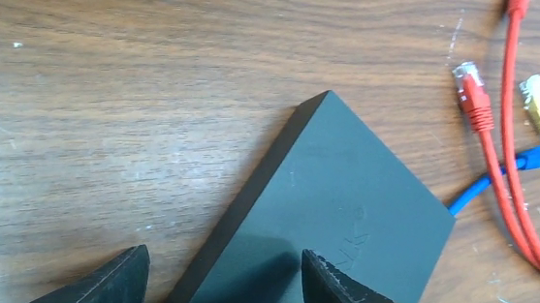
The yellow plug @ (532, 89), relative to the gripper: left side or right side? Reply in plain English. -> The yellow plug @ (532, 89)? right.
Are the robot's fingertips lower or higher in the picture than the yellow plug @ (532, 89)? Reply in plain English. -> The robot's fingertips are lower in the picture.
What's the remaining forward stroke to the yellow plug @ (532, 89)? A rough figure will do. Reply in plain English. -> Approximately 15 centimetres.
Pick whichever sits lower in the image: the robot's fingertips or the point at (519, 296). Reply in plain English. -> In the image, the point at (519, 296) appears lower than the robot's fingertips.
